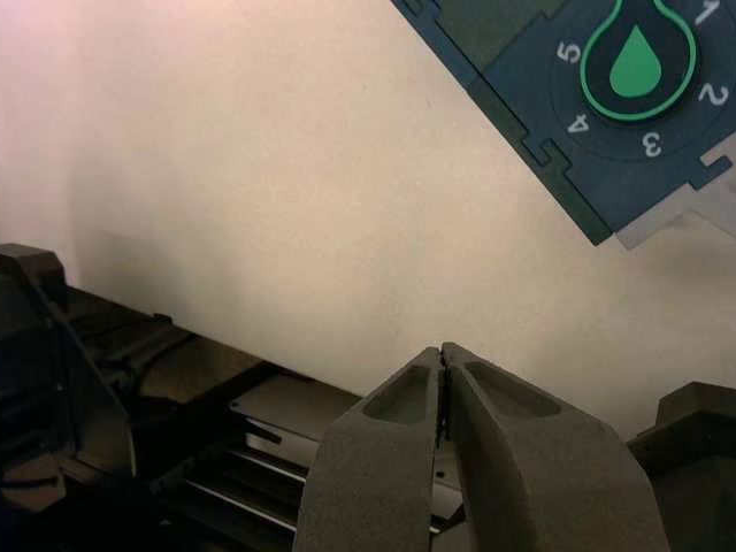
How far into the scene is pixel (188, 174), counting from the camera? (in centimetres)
47.5
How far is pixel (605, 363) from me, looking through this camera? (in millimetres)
314
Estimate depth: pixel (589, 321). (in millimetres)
314
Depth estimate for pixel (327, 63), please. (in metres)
0.372
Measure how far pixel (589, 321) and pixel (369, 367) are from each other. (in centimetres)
18.6
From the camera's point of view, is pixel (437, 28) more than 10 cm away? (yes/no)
yes
